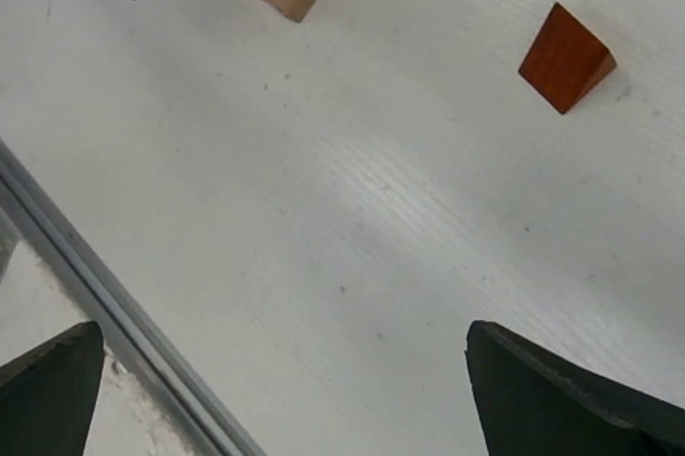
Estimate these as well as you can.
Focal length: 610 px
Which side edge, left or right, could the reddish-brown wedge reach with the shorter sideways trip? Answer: right
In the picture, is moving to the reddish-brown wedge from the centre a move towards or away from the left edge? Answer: away from
